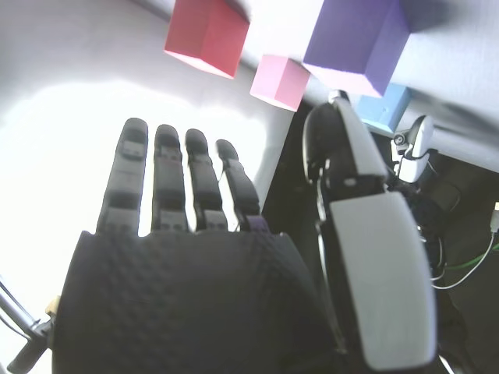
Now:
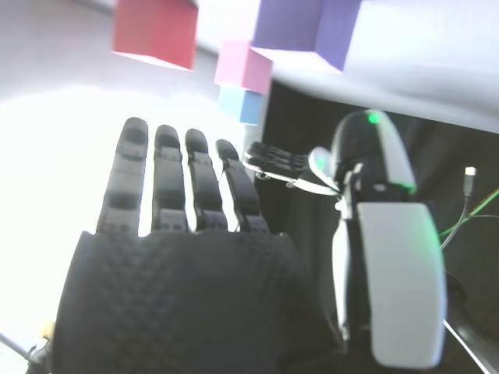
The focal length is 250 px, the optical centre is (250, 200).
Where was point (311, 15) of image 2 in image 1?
[365, 40]
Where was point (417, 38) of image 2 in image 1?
[455, 74]
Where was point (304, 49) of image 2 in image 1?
[354, 71]
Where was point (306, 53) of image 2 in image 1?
[355, 75]
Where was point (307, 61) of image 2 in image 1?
[351, 83]
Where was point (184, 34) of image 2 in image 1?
[233, 44]
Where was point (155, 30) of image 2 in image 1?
[209, 36]
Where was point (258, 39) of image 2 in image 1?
[310, 56]
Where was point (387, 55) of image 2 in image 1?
[422, 87]
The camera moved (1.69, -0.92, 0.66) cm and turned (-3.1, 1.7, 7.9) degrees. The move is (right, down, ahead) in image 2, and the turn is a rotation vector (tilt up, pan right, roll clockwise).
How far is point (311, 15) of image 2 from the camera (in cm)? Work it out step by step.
In image 1: (365, 40)
Lens distortion: too large to triangulate
Estimated depth ≈ 13.6 cm
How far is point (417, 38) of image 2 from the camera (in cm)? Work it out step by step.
In image 1: (455, 74)
Lens distortion: too large to triangulate
Estimated depth ≈ 20.1 cm
